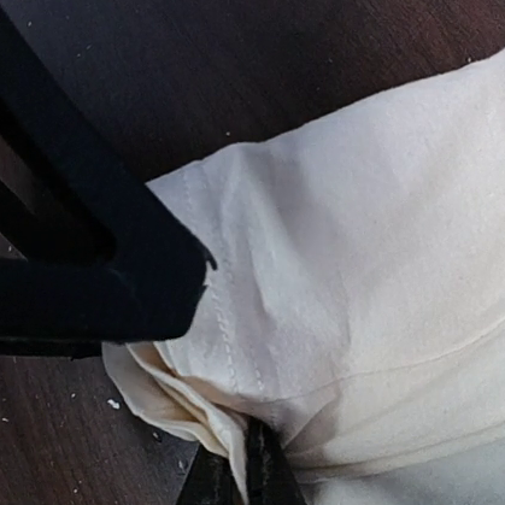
Determine whether the cloth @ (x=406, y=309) is within 3 centimeters of the end-effector fingertips. Answer yes or no.
No
